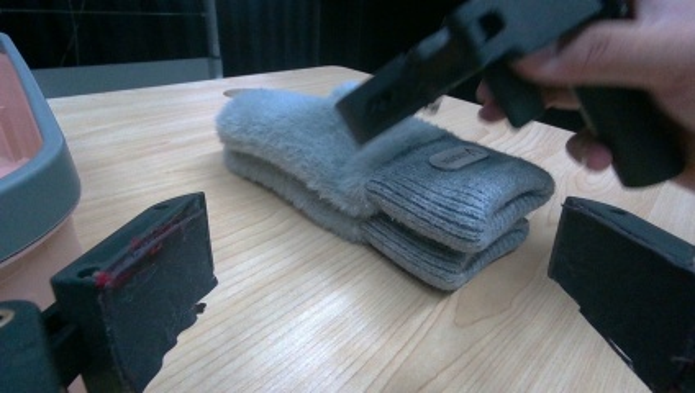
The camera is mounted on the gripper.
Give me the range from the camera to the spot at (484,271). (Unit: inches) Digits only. 7.9
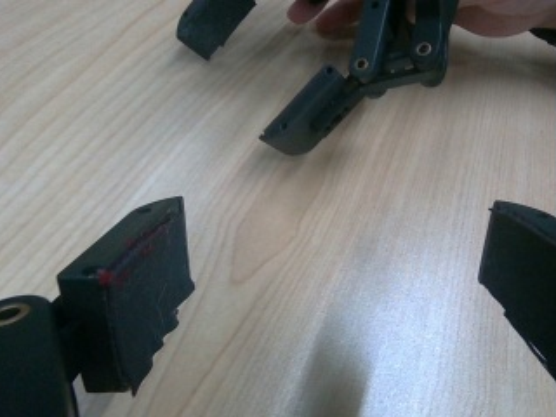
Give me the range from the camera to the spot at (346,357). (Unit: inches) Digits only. 5.2
